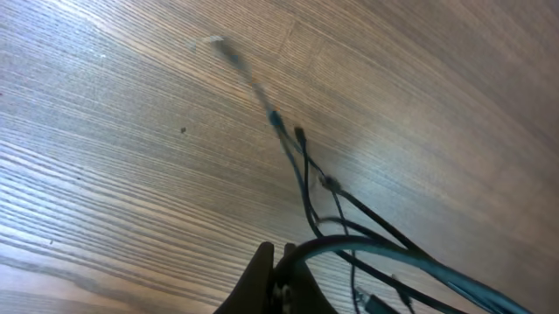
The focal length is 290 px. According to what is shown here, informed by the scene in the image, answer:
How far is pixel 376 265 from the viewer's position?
0.404 meters

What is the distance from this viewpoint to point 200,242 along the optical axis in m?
0.324

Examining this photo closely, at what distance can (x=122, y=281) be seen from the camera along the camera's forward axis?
0.313 m

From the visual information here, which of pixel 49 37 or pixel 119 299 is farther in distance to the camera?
pixel 119 299

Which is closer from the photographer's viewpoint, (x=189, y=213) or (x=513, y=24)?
(x=189, y=213)

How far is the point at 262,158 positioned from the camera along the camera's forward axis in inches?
12.45

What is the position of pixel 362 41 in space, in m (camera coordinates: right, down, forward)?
(0.091, -0.126, 0.309)

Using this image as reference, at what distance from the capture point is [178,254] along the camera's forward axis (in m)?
0.322

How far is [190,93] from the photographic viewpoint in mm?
279

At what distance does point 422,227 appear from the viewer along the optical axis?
406 millimetres

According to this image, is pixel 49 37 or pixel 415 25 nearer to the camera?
pixel 49 37

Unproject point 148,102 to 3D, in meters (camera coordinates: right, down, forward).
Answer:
(-0.126, -0.052, 0.271)

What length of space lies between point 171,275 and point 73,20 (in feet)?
0.895

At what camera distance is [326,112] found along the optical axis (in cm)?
32.1

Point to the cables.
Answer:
(305,188)

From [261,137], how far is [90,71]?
169 millimetres

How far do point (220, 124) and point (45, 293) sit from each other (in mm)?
255

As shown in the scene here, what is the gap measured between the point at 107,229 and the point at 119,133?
0.341 ft
